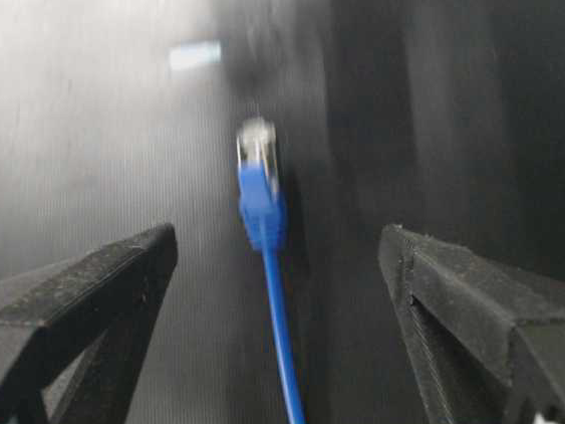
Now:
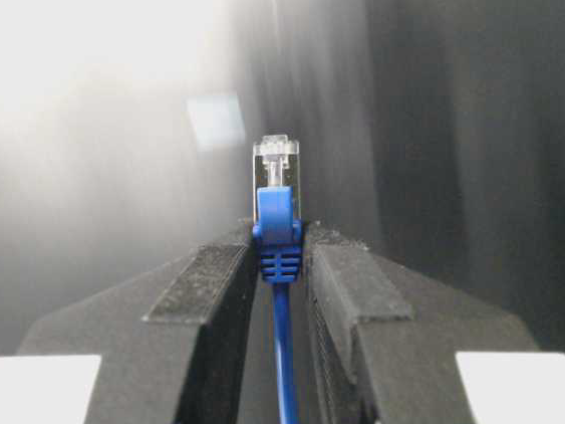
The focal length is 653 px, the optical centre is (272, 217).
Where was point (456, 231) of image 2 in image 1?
[460, 116]
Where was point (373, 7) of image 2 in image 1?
out of view
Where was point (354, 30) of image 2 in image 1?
out of view
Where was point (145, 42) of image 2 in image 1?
out of view
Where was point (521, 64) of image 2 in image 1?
out of view
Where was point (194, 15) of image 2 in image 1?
out of view
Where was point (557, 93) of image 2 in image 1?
out of view
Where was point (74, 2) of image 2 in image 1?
out of view
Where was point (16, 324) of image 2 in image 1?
out of view
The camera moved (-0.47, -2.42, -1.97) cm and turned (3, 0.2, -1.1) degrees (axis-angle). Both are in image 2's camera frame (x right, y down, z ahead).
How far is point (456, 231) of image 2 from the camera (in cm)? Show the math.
Same point in image 1: (460, 116)
Lens distortion: small
With the camera's turn undone = (460, 116) rotated by (-3, -0.2, 1.1) degrees = (458, 154)
Parallax in y = 154 - 231 = -77 px
Pixels from centre = 154 - 217 = -63 px
Depth = (focal length × move down - pixels from centre × move ahead) / parallax = (653 × (-2.42) - (-63) × (-1.97)) / (-77) = (-1580.26 - 124.11) / (-77) = -1704.37 / (-77) = 22.1 cm
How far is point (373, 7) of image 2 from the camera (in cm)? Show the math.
Same point in image 1: out of view, so can't triangulate
Estimated depth ≈ 24.8 cm
